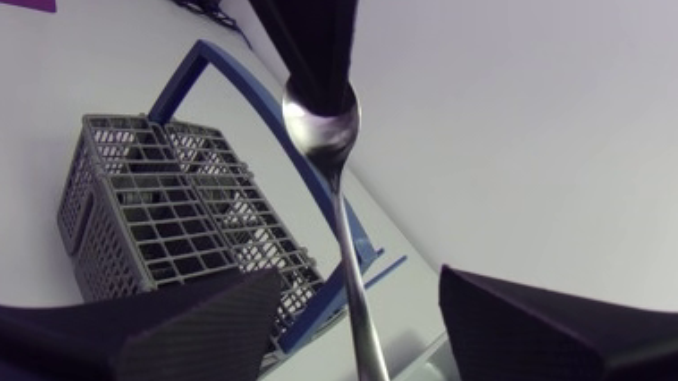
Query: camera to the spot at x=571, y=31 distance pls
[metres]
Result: Around 0.603m
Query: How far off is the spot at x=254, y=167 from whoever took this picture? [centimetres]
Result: Around 62.2cm
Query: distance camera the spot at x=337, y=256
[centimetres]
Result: Around 58.5cm
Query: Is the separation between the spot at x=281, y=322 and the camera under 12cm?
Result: Nope
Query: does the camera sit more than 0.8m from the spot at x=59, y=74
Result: Nope
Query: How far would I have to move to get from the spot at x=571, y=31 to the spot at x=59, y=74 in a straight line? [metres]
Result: Around 0.825m
